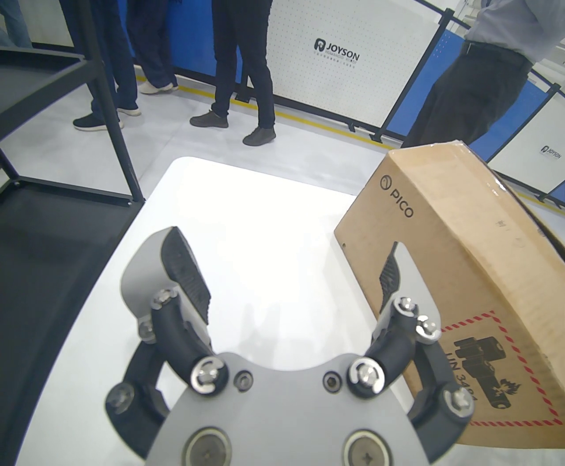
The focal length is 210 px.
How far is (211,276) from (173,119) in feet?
5.801

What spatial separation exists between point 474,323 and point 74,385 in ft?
1.219

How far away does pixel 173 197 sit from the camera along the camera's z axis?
33.4cm

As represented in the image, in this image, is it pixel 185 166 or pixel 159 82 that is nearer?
pixel 185 166

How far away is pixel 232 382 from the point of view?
0.197 feet

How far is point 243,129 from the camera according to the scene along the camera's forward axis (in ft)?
5.616

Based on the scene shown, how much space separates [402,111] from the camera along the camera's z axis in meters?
2.102

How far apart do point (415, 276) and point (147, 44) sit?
83.54 inches

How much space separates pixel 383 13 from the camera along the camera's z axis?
4.899ft

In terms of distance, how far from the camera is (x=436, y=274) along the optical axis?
206 mm

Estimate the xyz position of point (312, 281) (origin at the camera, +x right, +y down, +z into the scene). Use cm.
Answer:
(3.7, 7.1, 30.8)

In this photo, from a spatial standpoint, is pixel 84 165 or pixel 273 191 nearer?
pixel 273 191

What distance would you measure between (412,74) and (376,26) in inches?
21.31

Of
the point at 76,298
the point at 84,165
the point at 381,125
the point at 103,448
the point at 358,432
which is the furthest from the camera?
the point at 381,125

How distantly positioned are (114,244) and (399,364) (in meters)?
0.633

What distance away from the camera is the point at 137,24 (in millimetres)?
1263

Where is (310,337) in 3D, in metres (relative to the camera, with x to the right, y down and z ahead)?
(0.029, 0.131, 0.260)

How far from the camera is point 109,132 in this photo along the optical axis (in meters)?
0.423

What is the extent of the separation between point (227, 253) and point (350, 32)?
2173 millimetres

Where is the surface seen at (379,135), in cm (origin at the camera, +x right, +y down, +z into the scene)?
(100.1, -105.9, 226.9)

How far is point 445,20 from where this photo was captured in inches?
58.28

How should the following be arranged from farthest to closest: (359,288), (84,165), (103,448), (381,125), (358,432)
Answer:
1. (381,125)
2. (84,165)
3. (359,288)
4. (103,448)
5. (358,432)

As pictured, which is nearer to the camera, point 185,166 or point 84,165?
point 185,166
